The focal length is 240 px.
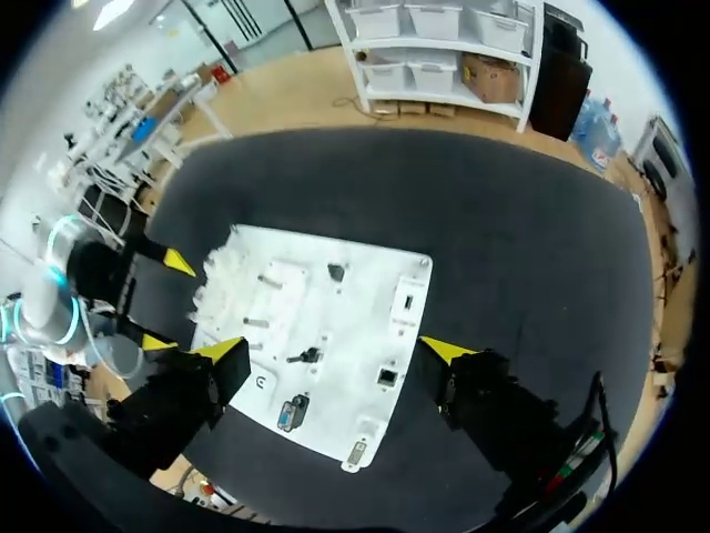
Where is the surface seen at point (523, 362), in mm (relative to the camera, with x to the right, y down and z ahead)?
(200, 113, 184)

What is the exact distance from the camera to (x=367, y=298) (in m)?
0.252

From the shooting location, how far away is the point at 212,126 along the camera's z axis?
6.404 feet

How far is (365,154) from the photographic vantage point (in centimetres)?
33.4

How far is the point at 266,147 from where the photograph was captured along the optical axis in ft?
1.357

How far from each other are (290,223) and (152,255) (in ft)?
0.640

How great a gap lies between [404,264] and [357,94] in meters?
1.791

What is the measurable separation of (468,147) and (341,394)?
37.6 cm

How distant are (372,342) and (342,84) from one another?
2099 mm

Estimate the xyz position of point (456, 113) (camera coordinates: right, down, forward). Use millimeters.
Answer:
(749, -963, 1192)

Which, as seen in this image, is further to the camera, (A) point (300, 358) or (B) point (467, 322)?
(A) point (300, 358)

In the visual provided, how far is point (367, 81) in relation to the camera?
49.42 inches

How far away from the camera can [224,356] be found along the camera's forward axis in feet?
0.254

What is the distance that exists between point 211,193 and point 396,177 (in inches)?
14.21

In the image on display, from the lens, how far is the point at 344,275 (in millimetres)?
268

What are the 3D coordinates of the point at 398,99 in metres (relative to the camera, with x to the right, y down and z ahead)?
(0.383, -1.095, 1.296)

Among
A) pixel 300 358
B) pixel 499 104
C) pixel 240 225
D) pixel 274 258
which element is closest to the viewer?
pixel 300 358

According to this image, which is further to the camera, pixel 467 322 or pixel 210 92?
pixel 210 92

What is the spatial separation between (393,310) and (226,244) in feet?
0.894

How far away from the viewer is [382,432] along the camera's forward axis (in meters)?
0.196

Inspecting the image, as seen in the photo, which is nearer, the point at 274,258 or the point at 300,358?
the point at 300,358

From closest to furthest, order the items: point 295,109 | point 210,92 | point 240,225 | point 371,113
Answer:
point 240,225, point 371,113, point 295,109, point 210,92

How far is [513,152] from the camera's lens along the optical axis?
0.868ft
